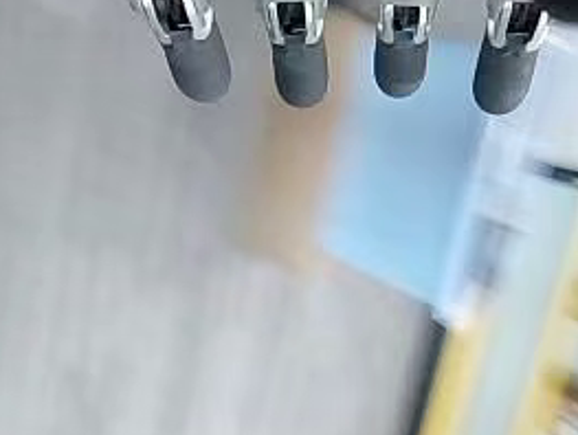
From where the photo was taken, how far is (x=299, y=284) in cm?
138.4

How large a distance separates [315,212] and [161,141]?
232 mm

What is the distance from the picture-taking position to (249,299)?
48.68 inches

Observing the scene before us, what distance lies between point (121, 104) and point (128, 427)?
19.79 inches

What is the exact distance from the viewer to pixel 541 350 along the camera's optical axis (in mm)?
2629

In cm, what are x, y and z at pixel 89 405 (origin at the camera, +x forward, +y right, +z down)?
(96.6, -27.4, 26.0)

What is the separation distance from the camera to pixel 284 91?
17.7 centimetres

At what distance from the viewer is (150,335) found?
1.030 m

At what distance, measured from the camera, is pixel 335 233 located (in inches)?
38.24

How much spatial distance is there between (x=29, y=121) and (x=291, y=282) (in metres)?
0.699

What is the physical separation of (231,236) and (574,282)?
1.845m

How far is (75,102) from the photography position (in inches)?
30.93

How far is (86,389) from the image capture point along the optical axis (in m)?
0.952

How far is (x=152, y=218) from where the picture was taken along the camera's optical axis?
3.120 ft

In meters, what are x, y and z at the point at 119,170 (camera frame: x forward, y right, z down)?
(0.876, -0.209, -0.058)

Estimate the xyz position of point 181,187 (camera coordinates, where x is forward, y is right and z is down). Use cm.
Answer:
(98.6, -15.1, -4.1)
